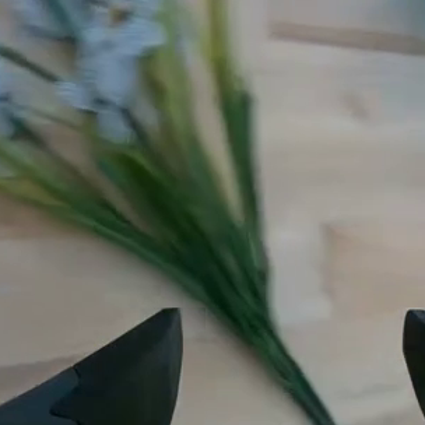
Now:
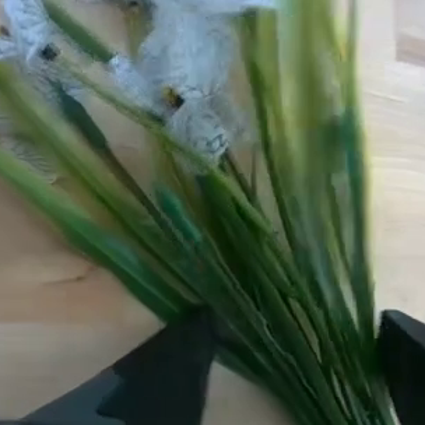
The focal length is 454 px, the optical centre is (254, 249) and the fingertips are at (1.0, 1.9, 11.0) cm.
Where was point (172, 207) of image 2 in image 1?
[113, 170]
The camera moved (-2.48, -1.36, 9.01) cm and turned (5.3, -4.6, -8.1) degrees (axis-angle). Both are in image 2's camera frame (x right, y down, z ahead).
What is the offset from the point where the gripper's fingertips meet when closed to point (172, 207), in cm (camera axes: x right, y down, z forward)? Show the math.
Match in image 1: (113, 170)
Lens distortion: small
Without the rotation = (113, 170) rotated by (-5.3, 4.6, 8.1) degrees = (163, 198)
Shift in x = 163 − 172 = -9 px, too small to triangulate
Estimated depth ≈ 10.8 cm
Right of the camera = (x − centre x) × depth / focal length = (172 − 254) × 10.8 / 454 = -2.0 cm
Down from the camera = (y − centre y) × depth / focal length = (207 − 249) × 10.8 / 454 = -1.0 cm
From the fingertips = (right, down, depth) − fingertips = (-2.0, -1.0, 10.8) − (1.0, 1.9, 11.0) = (-3.0, -2.9, -0.2) cm
Between the fingers? no
